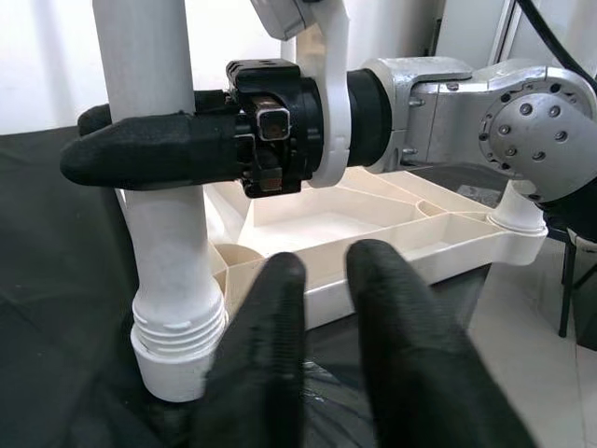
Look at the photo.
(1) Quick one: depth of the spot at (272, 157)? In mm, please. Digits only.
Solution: 161
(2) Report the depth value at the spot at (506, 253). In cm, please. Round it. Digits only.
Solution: 37
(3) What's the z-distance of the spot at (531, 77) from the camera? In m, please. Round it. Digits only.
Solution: 0.18
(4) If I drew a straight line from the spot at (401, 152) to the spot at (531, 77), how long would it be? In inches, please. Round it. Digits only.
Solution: 3
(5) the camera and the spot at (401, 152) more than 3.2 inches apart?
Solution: Yes.
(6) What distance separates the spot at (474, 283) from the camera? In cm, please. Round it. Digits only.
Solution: 35
